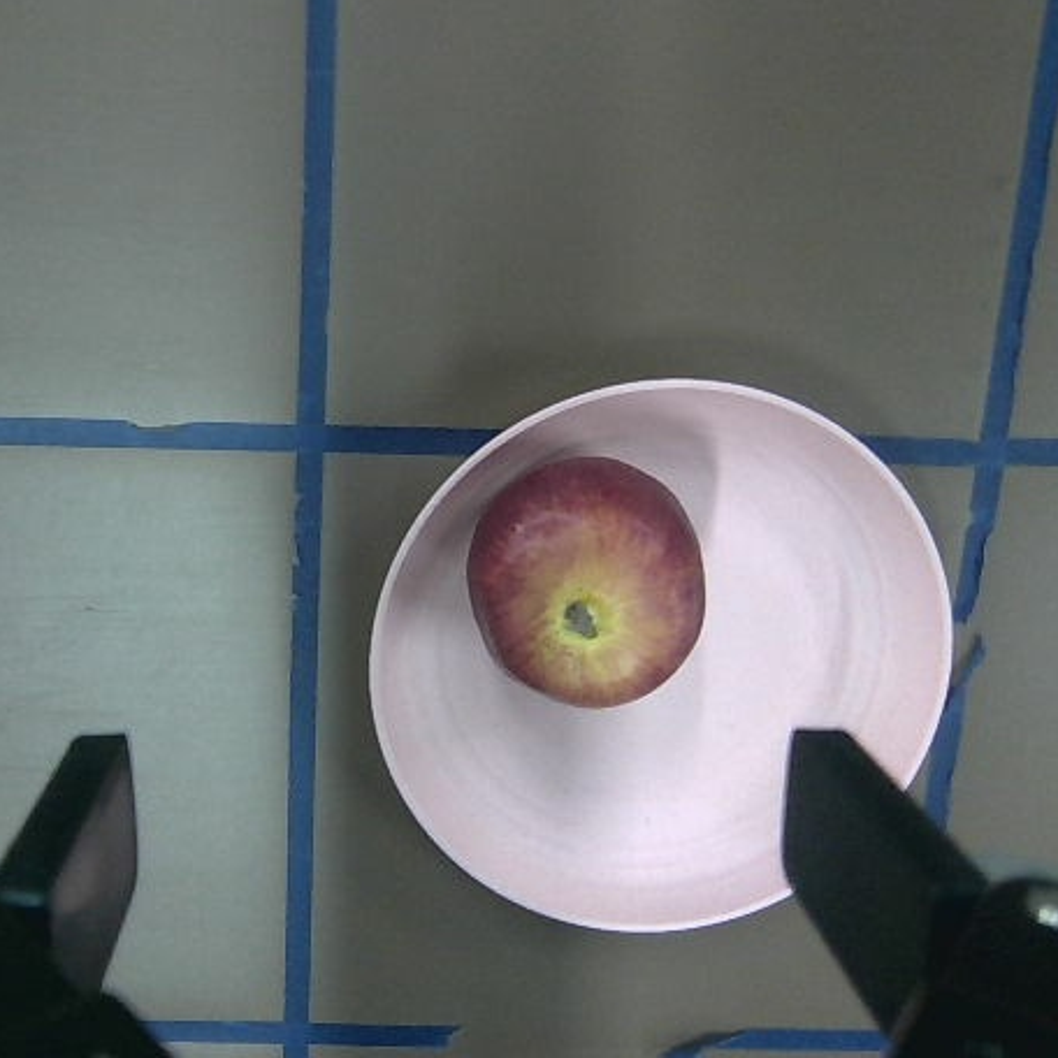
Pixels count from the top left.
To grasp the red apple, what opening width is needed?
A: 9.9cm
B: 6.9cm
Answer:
B
